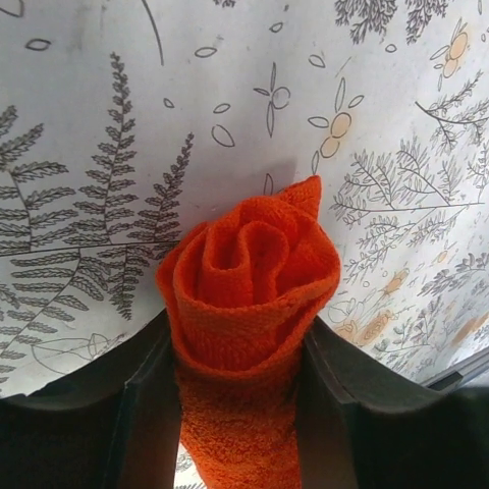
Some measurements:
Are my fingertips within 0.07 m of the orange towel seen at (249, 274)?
yes
